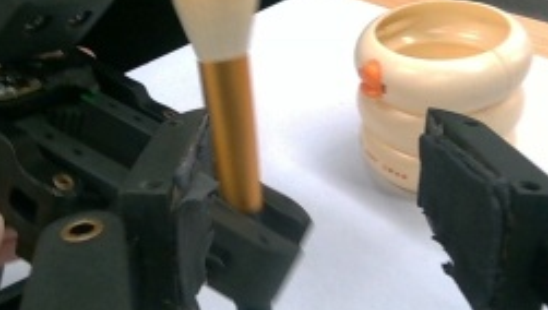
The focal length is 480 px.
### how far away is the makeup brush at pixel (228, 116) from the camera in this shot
12.7 cm from the camera.

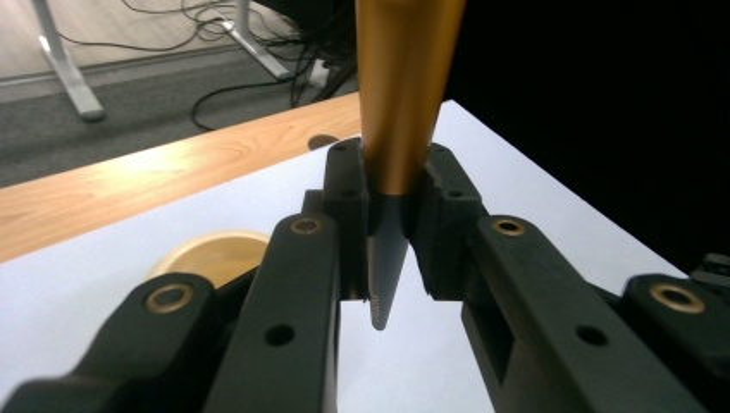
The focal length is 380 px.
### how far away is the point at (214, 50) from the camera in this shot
164.8 cm from the camera.

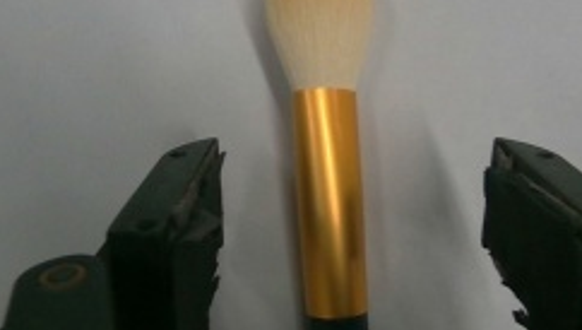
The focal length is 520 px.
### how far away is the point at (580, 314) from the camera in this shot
6.7 cm from the camera.

